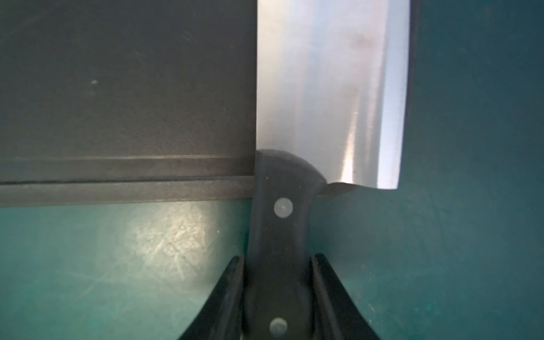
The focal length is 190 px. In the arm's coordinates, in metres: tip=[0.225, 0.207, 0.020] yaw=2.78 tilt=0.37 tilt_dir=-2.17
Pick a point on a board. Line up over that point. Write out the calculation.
Board: pixel (117, 74)
Spot straight below the gripper: (280, 277)
Error right in the image: about -0.074 m
Error up in the image: about 0.090 m
Image right, in the arm's axes = (cos(yaw), sin(yaw)) = (cos(2.78), sin(2.78)) = (-0.935, 0.354)
Image up, in the arm's axes = (-sin(yaw), cos(yaw)) = (-0.354, -0.935)
Move = error right * image right + error up * image up = -0.074 * (-0.935, 0.354) + 0.090 * (-0.354, -0.935) = (0.037, -0.110) m
Target = tip + move = (0.225, 0.207) + (0.037, -0.110) = (0.262, 0.097) m
Distance to move = sqrt(0.037^2 + (-0.110)^2) = 0.116 m
Lined up before moving (within 0.02 m)? 0.116 >= 0.02, so no
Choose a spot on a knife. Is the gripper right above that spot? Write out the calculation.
Knife: pixel (329, 87)
Spot straight below the gripper: (280, 277)
Error right in the image: about 0.023 m
Error up in the image: about 0.087 m
Image right, in the arm's axes = (cos(yaw), sin(yaw)) = (cos(2.78), sin(2.78)) = (-0.935, 0.354)
Image up, in the arm's axes = (-sin(yaw), cos(yaw)) = (-0.354, -0.935)
Move = error right * image right + error up * image up = 0.023 * (-0.935, 0.354) + 0.087 * (-0.354, -0.935) = (-0.052, -0.073) m
Target = tip + move = (0.225, 0.207) + (-0.052, -0.073) = (0.173, 0.134) m
Distance to move = sqrt((-0.052)^2 + (-0.073)^2) = 0.090 m
Lined up (within 0.02 m)? 0.090 >= 0.02, so no
